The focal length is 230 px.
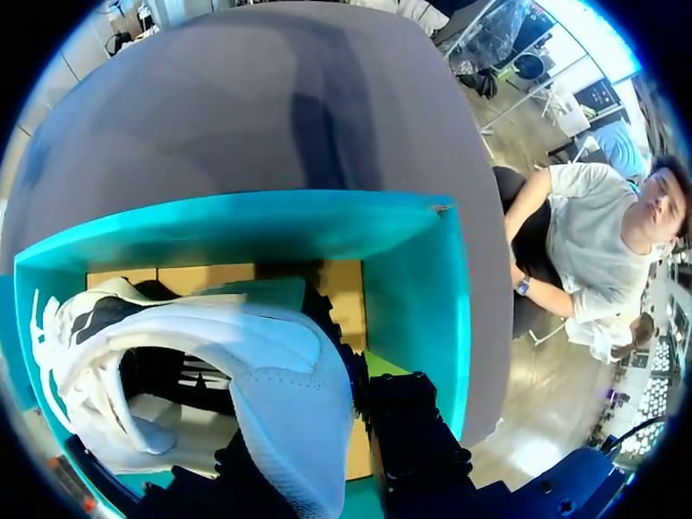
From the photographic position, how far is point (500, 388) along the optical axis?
0.852 feet

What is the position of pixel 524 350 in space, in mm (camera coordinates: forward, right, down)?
(1264, 1398, 666)

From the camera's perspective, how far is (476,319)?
255mm

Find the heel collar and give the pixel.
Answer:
(270, 367)

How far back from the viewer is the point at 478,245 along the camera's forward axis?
0.264 meters

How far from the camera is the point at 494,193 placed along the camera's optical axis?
0.283m

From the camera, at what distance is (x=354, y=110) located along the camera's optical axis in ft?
0.802

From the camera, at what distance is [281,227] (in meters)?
0.099

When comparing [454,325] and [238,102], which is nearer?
[454,325]

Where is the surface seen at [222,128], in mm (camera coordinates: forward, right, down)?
(208, -145, -163)

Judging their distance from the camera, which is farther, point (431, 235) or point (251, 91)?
point (251, 91)

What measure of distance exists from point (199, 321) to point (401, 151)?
10.73 inches

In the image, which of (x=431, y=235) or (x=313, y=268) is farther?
(x=313, y=268)

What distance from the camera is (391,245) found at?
150 mm

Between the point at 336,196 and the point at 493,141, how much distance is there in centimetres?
202.7

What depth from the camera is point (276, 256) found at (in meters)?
0.178

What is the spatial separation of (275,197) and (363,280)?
151 millimetres

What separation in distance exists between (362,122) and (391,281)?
20.9cm

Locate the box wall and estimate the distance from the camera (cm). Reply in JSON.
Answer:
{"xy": [411, 270], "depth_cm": 12.6}
